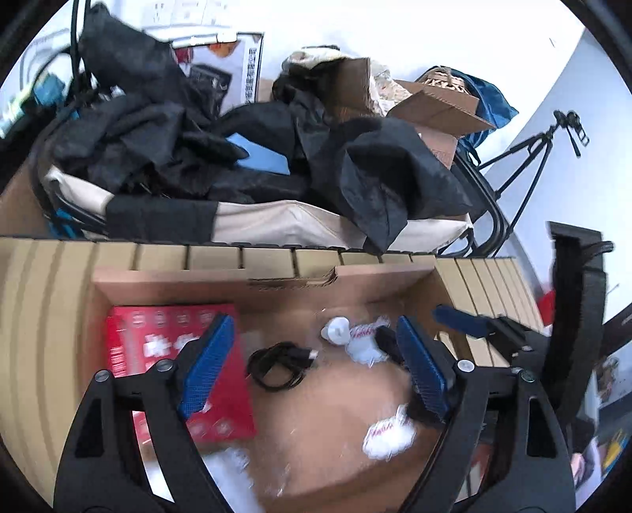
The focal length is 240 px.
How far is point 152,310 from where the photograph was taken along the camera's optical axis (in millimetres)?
150

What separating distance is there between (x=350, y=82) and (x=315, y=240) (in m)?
0.314

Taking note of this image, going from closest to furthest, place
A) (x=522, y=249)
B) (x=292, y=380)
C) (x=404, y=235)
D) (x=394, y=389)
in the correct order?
(x=292, y=380)
(x=394, y=389)
(x=404, y=235)
(x=522, y=249)

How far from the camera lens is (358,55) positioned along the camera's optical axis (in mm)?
477

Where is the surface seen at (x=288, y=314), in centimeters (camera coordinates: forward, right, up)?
(22.3, -2.4, -5.9)

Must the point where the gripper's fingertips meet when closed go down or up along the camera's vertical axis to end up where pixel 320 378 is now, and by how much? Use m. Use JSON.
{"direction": "down", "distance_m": 0.079}

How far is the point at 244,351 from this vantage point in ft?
0.624

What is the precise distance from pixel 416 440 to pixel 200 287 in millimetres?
255

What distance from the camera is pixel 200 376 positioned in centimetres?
7.4

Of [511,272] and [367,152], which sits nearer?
[367,152]

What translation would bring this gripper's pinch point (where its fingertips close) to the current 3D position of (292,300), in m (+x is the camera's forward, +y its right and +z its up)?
(0.075, -0.018, -0.007)

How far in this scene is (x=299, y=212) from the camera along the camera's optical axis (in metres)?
0.279

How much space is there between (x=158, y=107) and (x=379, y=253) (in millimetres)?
351

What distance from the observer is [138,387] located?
5.5 cm

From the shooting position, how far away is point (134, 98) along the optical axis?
0.235 meters

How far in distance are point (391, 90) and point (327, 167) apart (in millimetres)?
400

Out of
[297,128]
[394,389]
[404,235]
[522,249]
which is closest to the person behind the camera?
[394,389]

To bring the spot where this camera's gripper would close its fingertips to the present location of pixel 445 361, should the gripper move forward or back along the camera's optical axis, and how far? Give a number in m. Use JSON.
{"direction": "back", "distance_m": 0.059}

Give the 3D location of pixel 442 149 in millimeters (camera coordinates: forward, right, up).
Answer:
(412, 259, 207)

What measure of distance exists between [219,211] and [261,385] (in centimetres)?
18.4

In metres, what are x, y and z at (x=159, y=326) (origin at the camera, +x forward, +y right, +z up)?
(0.147, -0.113, -0.055)

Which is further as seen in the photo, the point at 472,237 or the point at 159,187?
the point at 472,237

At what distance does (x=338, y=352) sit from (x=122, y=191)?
12.77 inches

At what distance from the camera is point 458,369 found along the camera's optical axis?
0.065 metres

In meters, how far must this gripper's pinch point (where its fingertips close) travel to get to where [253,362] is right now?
0.085

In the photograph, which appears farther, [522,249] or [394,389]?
[522,249]

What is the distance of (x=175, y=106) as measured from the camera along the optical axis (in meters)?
0.231
